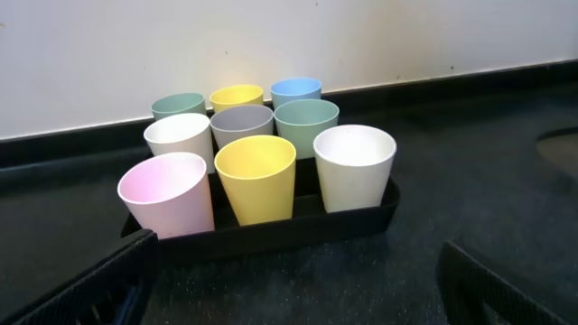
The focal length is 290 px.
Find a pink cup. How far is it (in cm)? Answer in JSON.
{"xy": [163, 186], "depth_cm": 29.1}
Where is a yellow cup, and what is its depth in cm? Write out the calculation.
Position in the image: (256, 159)
Edge pixels: (252, 137), (265, 221)
Apparent size = √((265 - 252)² + (221 - 137)²) = 85 px
Physical size ≈ 8.8 cm
Distance = focal length × physical size / apparent size = 290 × 8.8 / 85 = 30.0 cm
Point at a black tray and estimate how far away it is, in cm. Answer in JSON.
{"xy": [316, 226], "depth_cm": 27.7}
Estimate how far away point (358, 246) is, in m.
0.289
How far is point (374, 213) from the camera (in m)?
0.278
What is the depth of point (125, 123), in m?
0.499
